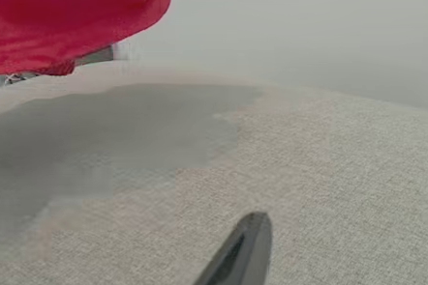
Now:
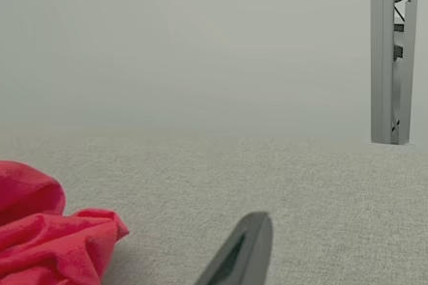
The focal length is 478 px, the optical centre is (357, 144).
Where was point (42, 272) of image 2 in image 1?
out of view
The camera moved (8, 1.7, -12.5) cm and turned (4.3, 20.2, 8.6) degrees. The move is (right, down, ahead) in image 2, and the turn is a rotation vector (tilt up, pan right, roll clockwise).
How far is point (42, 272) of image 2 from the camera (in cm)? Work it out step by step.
Match in image 1: out of view, so can't triangulate
Depth ~ 22.0 cm
